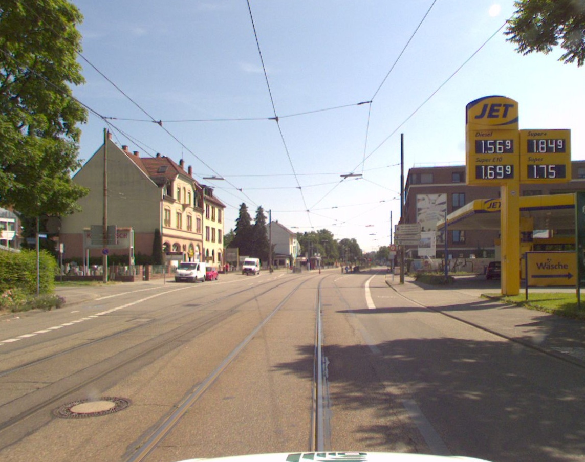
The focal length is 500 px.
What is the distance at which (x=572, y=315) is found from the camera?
12.3m

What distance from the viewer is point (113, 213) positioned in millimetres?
59314

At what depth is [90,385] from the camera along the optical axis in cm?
625

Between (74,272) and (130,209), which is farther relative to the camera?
(130,209)

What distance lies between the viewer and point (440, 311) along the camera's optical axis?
1561cm

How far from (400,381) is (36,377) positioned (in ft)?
16.0

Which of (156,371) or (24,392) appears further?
(156,371)

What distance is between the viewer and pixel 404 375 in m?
6.49

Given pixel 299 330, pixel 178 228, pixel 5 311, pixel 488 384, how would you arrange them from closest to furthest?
1. pixel 488 384
2. pixel 299 330
3. pixel 5 311
4. pixel 178 228

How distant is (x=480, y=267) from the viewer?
5546cm

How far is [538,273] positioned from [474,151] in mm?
5572

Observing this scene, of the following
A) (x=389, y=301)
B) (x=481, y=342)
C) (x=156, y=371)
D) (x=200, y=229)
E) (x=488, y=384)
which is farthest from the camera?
(x=200, y=229)

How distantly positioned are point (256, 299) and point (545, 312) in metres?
11.6

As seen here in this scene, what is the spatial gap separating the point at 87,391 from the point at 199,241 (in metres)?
67.9

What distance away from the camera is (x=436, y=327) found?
11.6 metres

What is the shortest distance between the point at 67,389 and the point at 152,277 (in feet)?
140

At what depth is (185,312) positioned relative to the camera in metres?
16.1

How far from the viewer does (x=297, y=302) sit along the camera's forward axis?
786 inches

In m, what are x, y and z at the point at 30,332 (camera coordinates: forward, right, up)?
(11.54, -5.94, -2.31)

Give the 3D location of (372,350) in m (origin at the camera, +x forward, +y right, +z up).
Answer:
(8.41, 1.40, -2.05)

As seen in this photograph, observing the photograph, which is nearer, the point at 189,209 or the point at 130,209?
the point at 130,209

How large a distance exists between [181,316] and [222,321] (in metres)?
1.76

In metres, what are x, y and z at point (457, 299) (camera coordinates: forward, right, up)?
(20.42, 6.99, -2.87)
